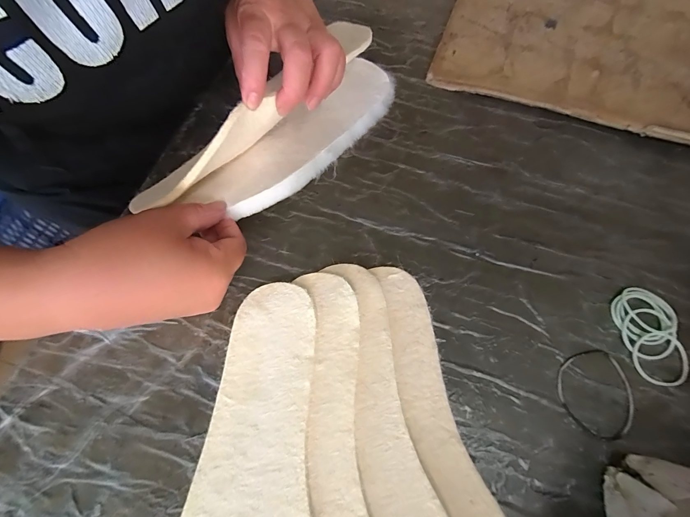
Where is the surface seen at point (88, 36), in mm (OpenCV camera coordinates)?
(-142, -123, 178)

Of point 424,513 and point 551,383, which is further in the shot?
point 551,383

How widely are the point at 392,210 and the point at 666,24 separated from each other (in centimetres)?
43.1

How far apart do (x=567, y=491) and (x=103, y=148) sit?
495mm

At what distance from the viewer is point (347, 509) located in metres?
0.194

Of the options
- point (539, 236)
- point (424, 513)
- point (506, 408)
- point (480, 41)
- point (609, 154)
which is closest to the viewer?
point (424, 513)

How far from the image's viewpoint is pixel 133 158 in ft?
1.211

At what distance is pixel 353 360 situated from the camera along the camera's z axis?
230 mm

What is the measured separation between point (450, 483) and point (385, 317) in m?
0.114

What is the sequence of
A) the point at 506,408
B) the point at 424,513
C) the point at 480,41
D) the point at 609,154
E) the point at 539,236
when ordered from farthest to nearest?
the point at 480,41
the point at 609,154
the point at 539,236
the point at 506,408
the point at 424,513

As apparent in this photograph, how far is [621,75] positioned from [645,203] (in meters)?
0.154

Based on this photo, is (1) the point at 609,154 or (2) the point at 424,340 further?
(1) the point at 609,154

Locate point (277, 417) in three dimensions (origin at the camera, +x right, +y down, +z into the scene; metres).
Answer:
(-0.045, 0.106, 0.214)

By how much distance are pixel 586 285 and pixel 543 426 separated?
12.9 cm

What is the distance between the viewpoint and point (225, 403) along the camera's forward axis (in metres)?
0.223

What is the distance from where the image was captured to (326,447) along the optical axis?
0.687ft

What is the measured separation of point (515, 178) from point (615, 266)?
119 millimetres

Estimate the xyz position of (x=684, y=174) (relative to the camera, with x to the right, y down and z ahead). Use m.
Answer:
(0.358, -0.088, 0.340)

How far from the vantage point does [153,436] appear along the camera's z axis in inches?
8.64

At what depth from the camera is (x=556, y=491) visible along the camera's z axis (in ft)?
0.709

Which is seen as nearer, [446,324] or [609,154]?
[446,324]

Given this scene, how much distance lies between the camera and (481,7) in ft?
1.343

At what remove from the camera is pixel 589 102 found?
341mm
